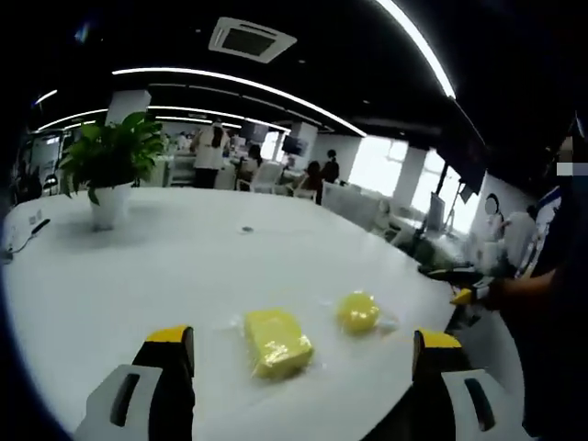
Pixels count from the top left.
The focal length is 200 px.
Prompt: From where this photo was taken, how far away is pixel [345, 377]?
Response: The camera is 22.2 centimeters from pixel [345, 377].

Prompt: From where this photo was taken, how far away is pixel [213, 340]?
Response: The camera is 22.3 centimeters from pixel [213, 340].

Prompt: From where this photo was taken, how far away is pixel [163, 277]?
Response: The camera is 29.1 centimeters from pixel [163, 277].

Prompt: From where this photo was taken, how far away is pixel [182, 292]?
Response: The camera is 27.9 centimeters from pixel [182, 292].

Prompt: From where this photo was taken, how far away is pixel [380, 286]?
Response: The camera is 50.2 centimeters from pixel [380, 286].

Prompt: From where this photo was taken, how far away is pixel [394, 362]?
Response: The camera is 25.8 centimeters from pixel [394, 362].

